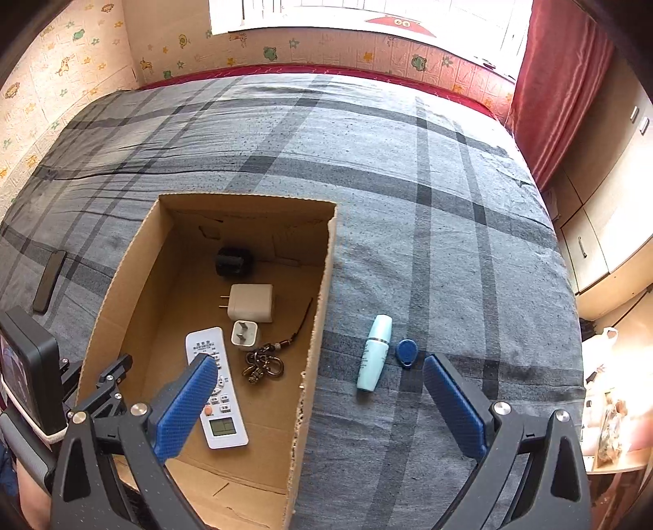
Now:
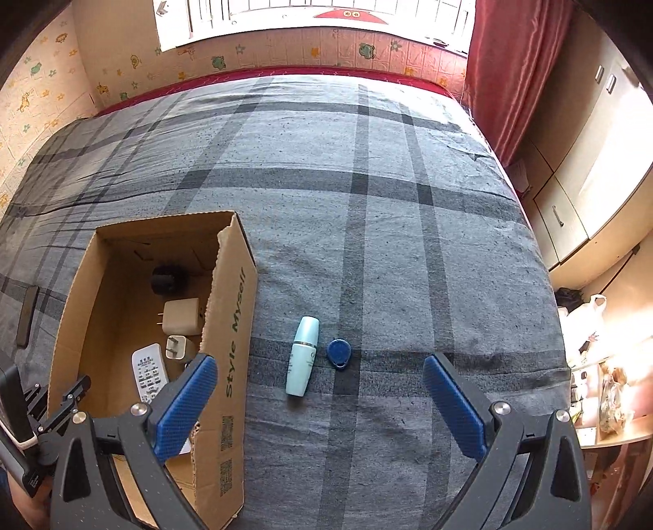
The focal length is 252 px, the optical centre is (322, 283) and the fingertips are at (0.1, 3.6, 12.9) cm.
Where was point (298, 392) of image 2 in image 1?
[371, 387]
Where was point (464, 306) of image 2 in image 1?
[509, 321]
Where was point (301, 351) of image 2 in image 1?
[376, 347]
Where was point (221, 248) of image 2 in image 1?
[330, 237]
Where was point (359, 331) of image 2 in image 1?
[425, 333]
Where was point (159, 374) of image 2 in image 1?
[220, 361]
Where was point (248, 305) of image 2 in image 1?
[327, 298]
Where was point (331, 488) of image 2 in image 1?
[387, 482]
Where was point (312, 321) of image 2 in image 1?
[387, 320]
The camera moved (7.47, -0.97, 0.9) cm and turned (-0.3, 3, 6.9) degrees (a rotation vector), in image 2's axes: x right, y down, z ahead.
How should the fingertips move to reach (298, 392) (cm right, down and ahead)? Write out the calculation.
Same point in image 1: (371, 387)
Lens distortion: too large to triangulate
Depth ~ 23.8 cm
Right of the camera ~ -2.3 cm
Down from the camera ~ 11.1 cm
Offset = (right, down, depth) - fingertips = (-2.3, 11.1, 23.8) - (0.1, 3.6, 12.9) = (-2.4, 7.5, 10.9) cm
Between the fingers? no
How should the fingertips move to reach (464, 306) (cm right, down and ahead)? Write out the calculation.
Same point in image 1: (509, 321)
Lens distortion: too large to triangulate
Depth ~ 29.4 cm
Right of the camera ~ 18.9 cm
Down from the camera ~ 3.1 cm
Offset = (right, down, depth) - fingertips = (18.9, 3.1, 29.4) - (0.1, 3.6, 12.9) = (18.8, -0.5, 16.5) cm
Between the fingers? no
